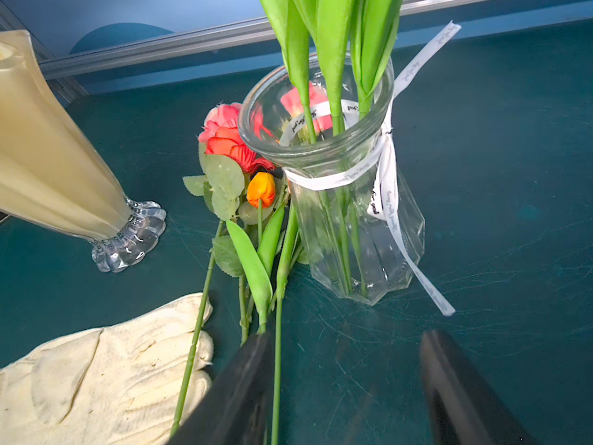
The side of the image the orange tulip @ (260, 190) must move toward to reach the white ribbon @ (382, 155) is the right.
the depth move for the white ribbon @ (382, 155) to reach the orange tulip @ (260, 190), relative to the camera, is farther
